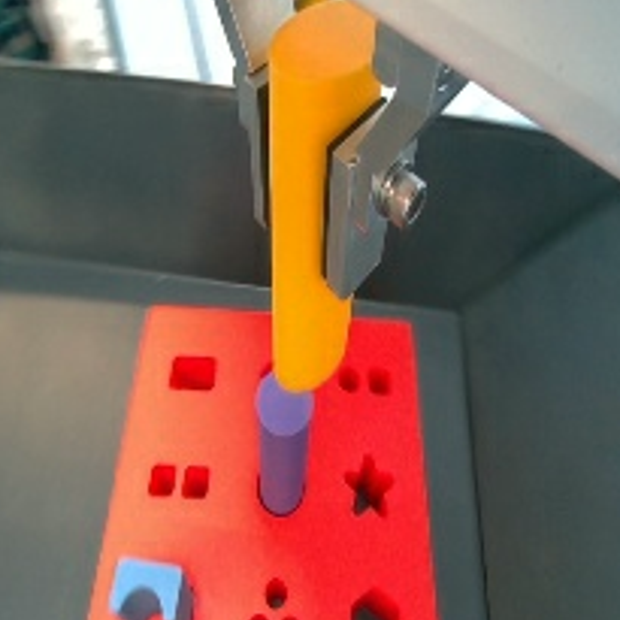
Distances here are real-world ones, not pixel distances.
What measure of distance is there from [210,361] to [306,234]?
272mm

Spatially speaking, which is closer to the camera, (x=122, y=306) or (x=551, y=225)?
(x=551, y=225)

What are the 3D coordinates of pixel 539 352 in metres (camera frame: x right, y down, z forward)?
(0.195, 0.027, 0.405)

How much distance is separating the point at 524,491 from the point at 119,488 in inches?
12.24

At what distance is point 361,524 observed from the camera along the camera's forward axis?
339 millimetres

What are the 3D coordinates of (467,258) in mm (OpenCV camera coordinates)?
(149, -36, 454)

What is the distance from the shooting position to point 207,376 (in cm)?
40.9

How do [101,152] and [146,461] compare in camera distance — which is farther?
[101,152]

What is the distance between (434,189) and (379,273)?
0.279 ft

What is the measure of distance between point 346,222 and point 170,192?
0.350 m

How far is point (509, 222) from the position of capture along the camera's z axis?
16.84 inches

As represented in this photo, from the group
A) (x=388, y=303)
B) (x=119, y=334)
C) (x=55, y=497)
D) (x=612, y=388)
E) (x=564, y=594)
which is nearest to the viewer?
(x=564, y=594)

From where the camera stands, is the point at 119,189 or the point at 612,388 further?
the point at 119,189

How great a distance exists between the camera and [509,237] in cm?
43.7

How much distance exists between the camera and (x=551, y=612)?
0.329 metres

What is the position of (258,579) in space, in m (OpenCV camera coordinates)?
(-0.035, 0.138, 0.317)

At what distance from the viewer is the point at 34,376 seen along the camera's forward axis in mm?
427

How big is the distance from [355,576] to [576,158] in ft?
0.983

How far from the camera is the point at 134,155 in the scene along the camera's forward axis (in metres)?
0.424

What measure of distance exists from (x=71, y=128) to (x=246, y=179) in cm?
15.5

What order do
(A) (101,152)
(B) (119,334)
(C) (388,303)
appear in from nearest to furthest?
(A) (101,152), (B) (119,334), (C) (388,303)

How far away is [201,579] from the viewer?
0.314 metres

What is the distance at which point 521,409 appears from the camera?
40.0 centimetres
